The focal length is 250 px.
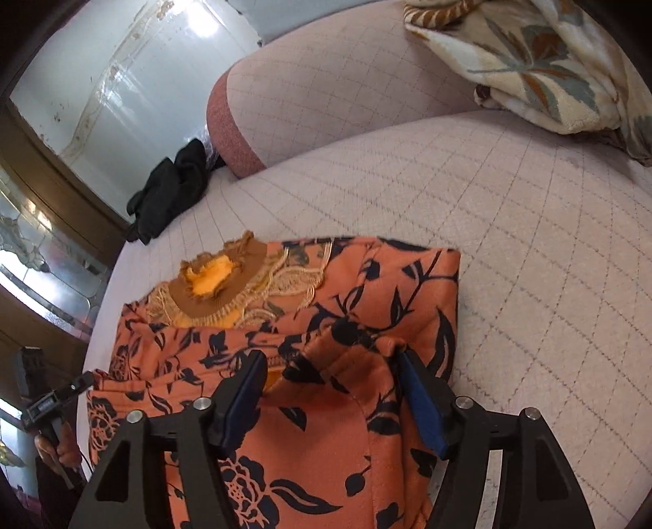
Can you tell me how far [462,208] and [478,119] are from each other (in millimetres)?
149

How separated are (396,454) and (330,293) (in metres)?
0.098

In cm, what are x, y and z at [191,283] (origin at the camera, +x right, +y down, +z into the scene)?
(-14.4, -0.1, 23.1)

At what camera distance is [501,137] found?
0.518 ft

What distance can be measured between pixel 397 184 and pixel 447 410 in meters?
0.169

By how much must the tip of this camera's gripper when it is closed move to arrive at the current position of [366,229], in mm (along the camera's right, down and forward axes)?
(25, -76, 42)

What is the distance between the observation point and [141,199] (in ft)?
1.255

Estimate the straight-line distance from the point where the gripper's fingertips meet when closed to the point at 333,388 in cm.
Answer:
3.3

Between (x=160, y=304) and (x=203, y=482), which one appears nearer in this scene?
(x=203, y=482)

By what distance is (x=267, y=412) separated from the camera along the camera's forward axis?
10.4cm

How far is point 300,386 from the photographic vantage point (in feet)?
0.323

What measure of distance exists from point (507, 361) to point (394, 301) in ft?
0.206

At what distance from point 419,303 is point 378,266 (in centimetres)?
3.7

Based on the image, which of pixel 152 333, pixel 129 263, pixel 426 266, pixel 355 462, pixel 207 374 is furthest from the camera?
pixel 129 263

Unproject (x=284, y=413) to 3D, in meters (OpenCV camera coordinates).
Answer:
(-0.021, 0.058, 0.102)

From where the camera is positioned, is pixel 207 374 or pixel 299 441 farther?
pixel 207 374

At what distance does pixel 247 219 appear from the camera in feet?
0.867

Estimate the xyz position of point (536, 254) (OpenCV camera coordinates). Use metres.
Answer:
(0.116, -0.017, 0.104)

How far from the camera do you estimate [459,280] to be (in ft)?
0.395

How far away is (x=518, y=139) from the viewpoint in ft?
0.486

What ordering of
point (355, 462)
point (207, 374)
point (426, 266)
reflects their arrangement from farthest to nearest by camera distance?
point (207, 374)
point (426, 266)
point (355, 462)

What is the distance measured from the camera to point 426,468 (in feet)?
0.240

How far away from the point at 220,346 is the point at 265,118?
1.063 feet

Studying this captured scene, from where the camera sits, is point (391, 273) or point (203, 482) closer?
point (203, 482)

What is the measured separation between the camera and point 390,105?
25.6 cm

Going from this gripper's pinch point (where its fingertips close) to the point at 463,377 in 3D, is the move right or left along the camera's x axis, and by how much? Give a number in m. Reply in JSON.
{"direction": "right", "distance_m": 0.060}

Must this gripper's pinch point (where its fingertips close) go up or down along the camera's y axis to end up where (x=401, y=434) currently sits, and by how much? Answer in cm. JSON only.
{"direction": "down", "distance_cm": 2.1}
